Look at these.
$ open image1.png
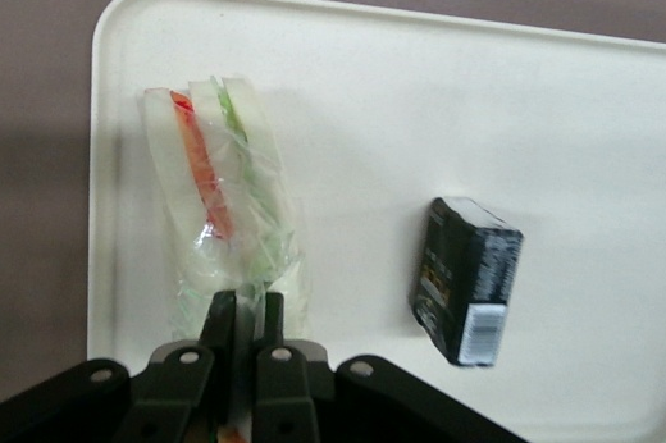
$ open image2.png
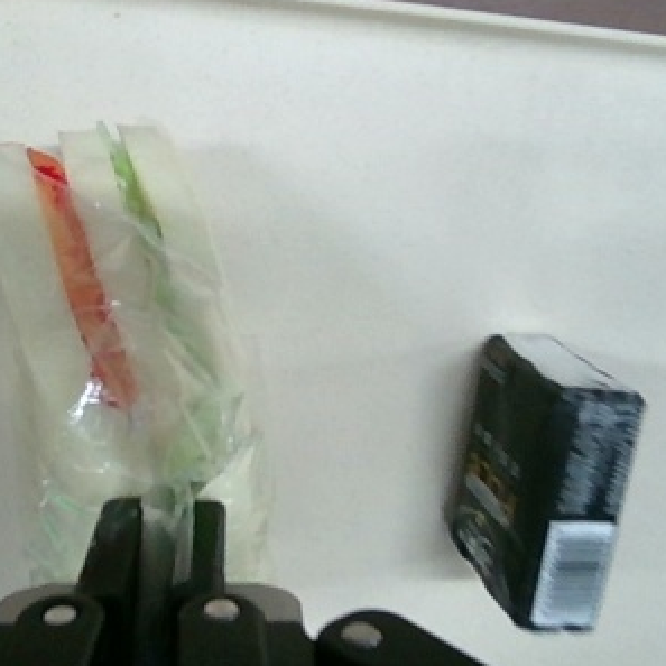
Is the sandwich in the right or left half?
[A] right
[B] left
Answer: B
